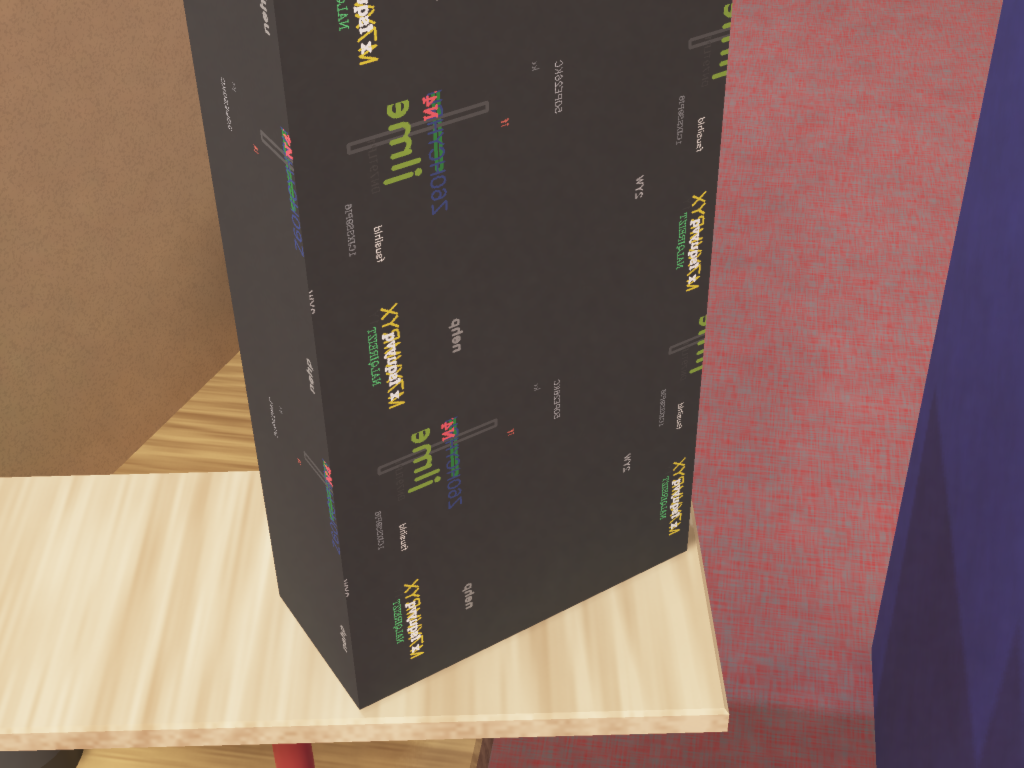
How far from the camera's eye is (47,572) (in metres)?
0.364

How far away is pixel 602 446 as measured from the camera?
1.067ft

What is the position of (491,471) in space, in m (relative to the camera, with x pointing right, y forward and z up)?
(-0.004, 0.309, -0.018)

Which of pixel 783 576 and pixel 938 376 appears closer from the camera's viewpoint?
pixel 938 376

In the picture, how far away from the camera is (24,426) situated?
0.579m

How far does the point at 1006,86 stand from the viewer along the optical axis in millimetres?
1029

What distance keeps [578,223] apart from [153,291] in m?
0.387

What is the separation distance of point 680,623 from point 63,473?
34.7 cm

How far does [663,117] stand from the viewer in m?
0.282

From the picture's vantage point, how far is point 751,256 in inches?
82.23

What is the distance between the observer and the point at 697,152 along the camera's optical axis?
0.959ft

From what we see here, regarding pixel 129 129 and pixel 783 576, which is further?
pixel 783 576

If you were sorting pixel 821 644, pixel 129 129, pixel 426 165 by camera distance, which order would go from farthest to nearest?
pixel 821 644, pixel 129 129, pixel 426 165

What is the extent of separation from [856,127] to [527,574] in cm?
217.3

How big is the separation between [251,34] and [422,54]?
2.8cm

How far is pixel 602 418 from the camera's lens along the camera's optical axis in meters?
0.320

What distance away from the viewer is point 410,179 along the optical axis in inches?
10.10

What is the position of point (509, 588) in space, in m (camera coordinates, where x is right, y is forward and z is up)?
(-0.001, 0.334, -0.047)

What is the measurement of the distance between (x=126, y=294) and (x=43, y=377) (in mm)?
55

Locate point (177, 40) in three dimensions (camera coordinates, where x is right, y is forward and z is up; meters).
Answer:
(-0.138, 0.603, 0.142)

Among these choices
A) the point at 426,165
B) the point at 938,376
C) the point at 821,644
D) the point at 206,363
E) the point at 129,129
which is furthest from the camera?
the point at 821,644

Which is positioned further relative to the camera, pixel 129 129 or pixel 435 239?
pixel 129 129

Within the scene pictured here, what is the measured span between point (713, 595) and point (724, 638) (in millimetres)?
61
